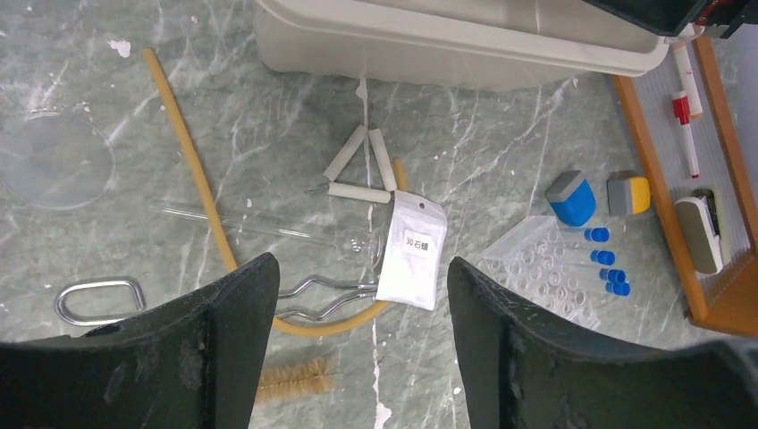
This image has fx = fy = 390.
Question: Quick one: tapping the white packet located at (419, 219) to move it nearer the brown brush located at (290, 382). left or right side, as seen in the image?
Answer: Right.

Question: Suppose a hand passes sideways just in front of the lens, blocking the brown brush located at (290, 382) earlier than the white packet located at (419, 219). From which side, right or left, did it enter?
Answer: Left.

